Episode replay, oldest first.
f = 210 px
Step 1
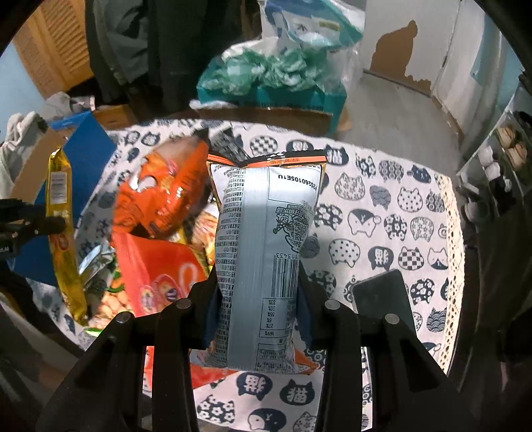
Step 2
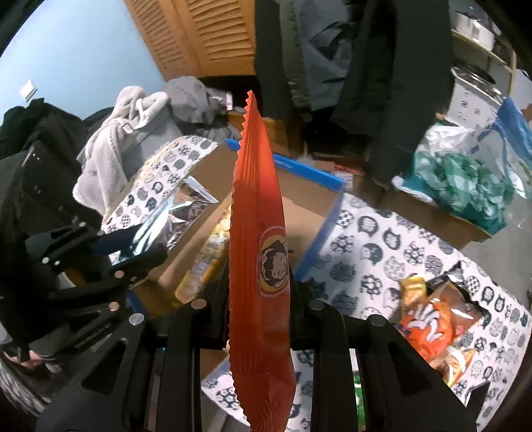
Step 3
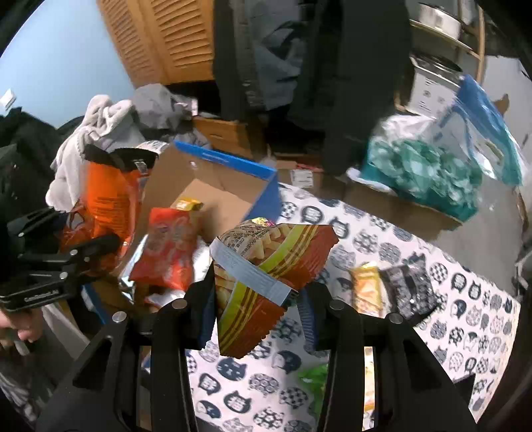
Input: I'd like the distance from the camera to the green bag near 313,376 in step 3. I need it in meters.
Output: 0.20 meters
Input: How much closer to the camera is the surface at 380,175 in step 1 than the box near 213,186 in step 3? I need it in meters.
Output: 0.16 meters
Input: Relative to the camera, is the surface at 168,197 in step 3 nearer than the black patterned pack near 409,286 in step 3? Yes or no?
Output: no
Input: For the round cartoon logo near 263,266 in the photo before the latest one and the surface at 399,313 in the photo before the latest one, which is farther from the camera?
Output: the surface at 399,313 in the photo before the latest one
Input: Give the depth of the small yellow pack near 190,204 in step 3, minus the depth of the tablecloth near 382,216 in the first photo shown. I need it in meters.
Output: 0.13 meters
